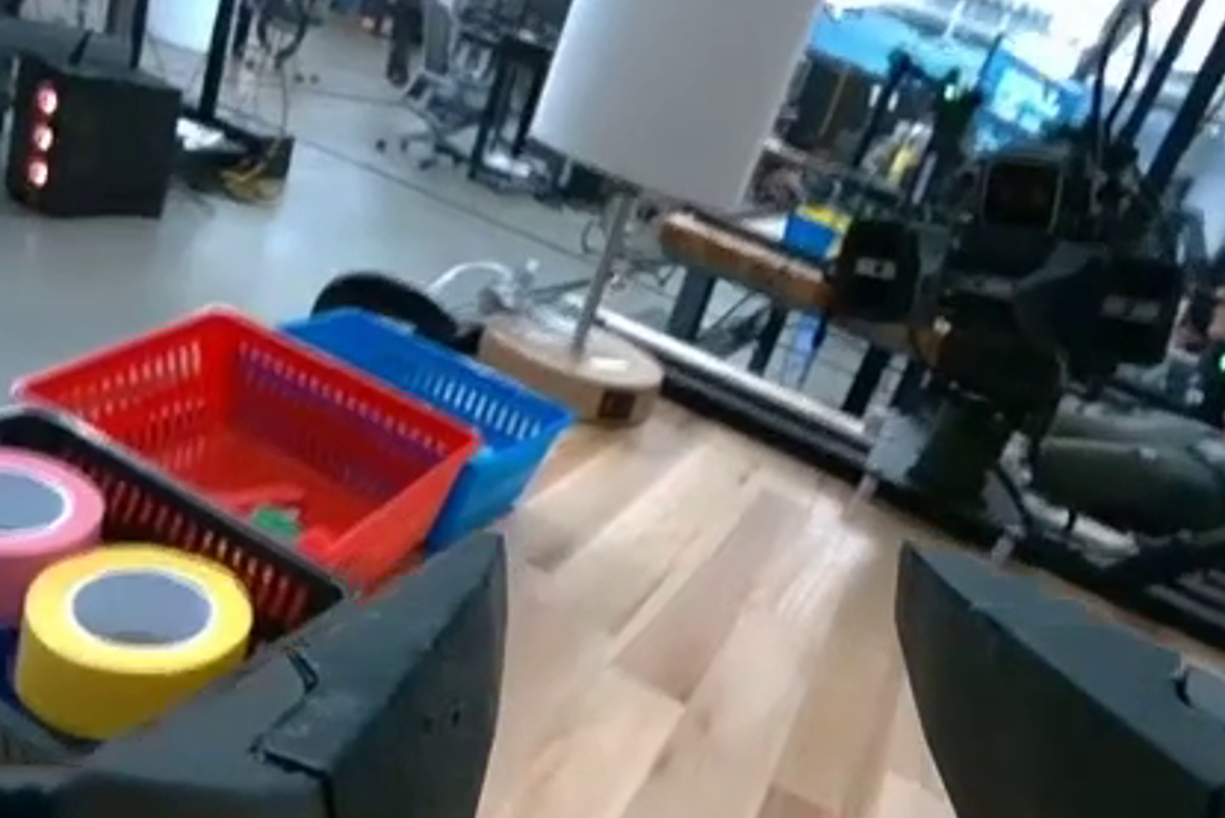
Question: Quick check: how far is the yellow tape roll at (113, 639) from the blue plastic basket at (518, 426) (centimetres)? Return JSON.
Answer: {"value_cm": 28.1}

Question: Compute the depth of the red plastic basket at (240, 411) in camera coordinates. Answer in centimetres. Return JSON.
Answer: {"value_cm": 46.4}

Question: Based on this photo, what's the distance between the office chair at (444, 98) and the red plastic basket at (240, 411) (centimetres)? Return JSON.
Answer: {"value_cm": 513.8}

